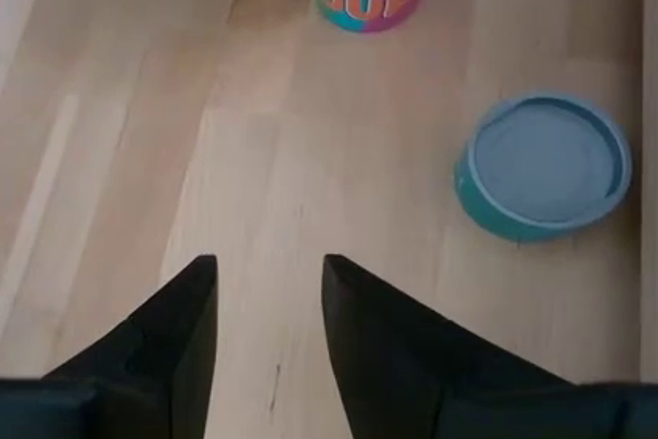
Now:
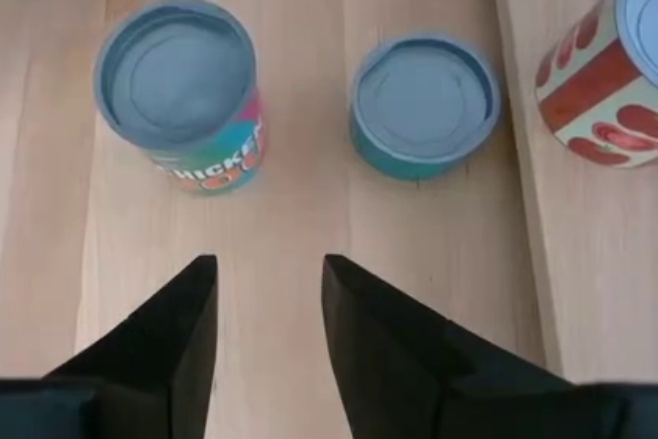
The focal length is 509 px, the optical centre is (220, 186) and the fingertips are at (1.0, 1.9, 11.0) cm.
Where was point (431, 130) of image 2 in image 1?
[545, 194]
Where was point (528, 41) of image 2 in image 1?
out of view
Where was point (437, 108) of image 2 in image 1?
[557, 173]
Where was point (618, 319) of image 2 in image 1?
out of view
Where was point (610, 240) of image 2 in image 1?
out of view
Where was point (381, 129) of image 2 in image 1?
[492, 181]
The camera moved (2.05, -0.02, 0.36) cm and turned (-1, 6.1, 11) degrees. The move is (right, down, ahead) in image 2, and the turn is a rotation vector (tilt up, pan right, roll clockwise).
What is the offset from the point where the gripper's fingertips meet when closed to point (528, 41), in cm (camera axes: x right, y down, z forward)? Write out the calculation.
Match in image 1: out of view, so can't triangulate
Estimated depth ≈ 21.7 cm
Right of the camera ≈ 13.3 cm
Down from the camera ≈ -6.2 cm
Offset = (right, down, depth) − fingertips = (13.3, -6.2, 21.7) − (1.0, 1.9, 11.0) = (12.3, -8.1, 10.7) cm
Would the fingertips close on that exact spot? no
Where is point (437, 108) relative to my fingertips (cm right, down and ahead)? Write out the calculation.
Match in image 1: (557, 173)
Lens distortion: small
Corrected for the turn = (557, 173) rotated by (1, -6.1, -11) degrees = (476, 110)
Parallax in x = 476 − 437 = 39 px
Pixels from centre = 476 − 220 = 256 px
Depth = (focal length × move right − pixels from centre × move ahead) ÷ parallax = (509 × 2.05 − 256 × 0.36) ÷ 39 = (1043.45 − 92.16) ÷ 39 = 951.29 ÷ 39 = 24.4 cm
Right of the camera = (x − centre x) × depth ÷ focal length = (437 − 220) × 24.4 ÷ 509 = 10.4 cm
Down from the camera = (y − centre y) × depth ÷ focal length = (108 − 186) × 24.4 ÷ 509 = -3.7 cm
Offset = (right, down, depth) − fingertips = (10.4, -3.7, 24.4) − (1.0, 1.9, 11.0) = (9.4, -5.6, 13.4) cm
Would the fingertips close on that exact spot? no
